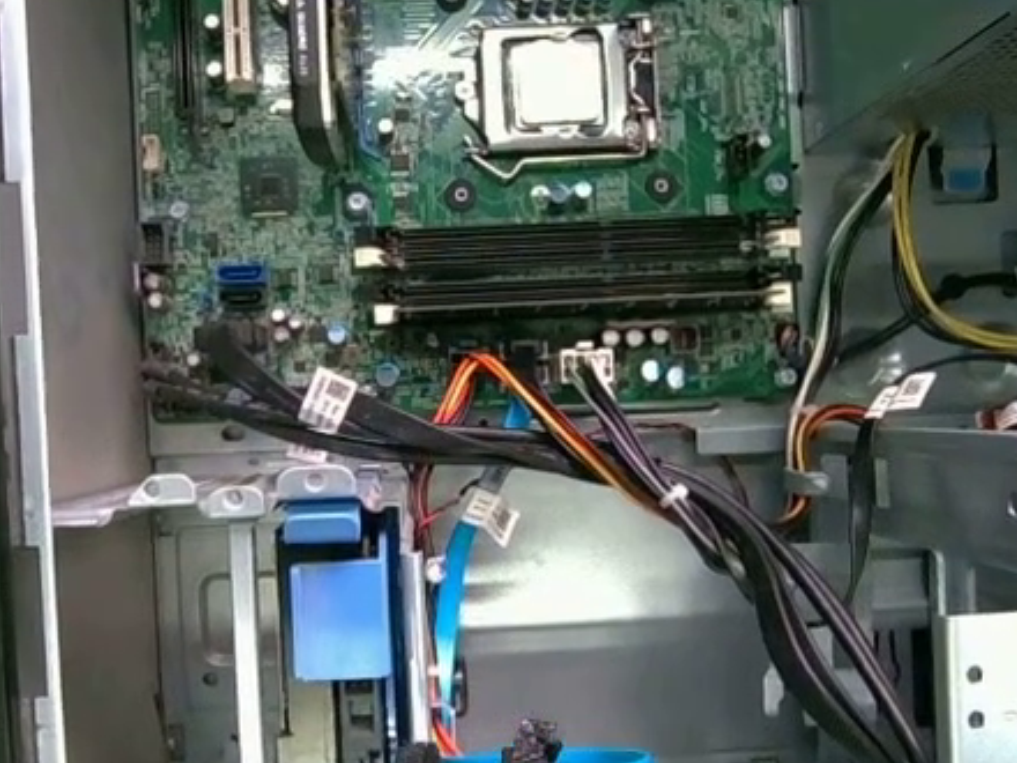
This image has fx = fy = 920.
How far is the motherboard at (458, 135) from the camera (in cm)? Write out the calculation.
True size: about 24.3 cm
Edges: (139, 135), (789, 135)
Size in the image = 789 - 139 = 650 px
Depth = focal length * true size / size in the image = 920 * 24.3 / 650 = 34.4 cm
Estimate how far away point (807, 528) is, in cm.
33.5
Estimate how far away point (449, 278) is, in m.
0.335
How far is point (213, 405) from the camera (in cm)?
28.8
